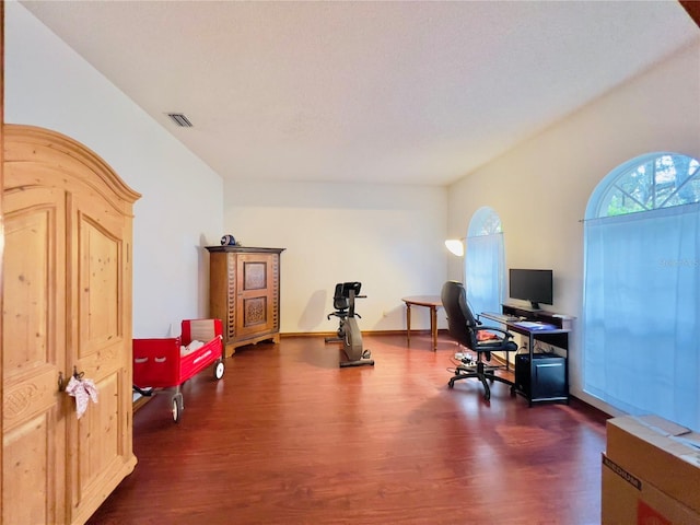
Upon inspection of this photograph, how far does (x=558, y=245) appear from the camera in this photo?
122 inches

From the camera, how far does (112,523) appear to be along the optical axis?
156 centimetres

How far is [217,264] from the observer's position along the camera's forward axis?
14.0 ft

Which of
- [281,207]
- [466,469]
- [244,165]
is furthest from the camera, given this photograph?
[281,207]

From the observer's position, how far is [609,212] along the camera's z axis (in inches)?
107

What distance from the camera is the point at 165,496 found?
1739 mm

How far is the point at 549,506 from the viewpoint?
1.67 meters

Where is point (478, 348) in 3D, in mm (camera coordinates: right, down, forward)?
(1322, 884, 2994)

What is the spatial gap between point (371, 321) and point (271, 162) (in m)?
3.28

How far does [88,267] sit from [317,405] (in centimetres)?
215

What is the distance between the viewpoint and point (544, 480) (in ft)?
6.13

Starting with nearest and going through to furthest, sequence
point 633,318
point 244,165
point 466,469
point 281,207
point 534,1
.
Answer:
1. point 534,1
2. point 466,469
3. point 633,318
4. point 244,165
5. point 281,207

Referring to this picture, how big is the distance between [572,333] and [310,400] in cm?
272

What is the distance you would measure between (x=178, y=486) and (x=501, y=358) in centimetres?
394

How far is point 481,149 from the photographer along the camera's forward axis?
3.79 meters

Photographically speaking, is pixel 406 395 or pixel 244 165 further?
pixel 244 165

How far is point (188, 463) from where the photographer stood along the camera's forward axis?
6.61ft

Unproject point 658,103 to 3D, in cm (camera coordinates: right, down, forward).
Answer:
(231, -119, 218)

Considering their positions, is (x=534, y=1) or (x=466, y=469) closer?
(x=534, y=1)

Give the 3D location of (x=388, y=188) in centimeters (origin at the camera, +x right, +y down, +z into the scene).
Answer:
(75, -142, 561)

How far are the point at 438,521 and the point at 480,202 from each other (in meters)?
4.12

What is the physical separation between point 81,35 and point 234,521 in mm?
3107
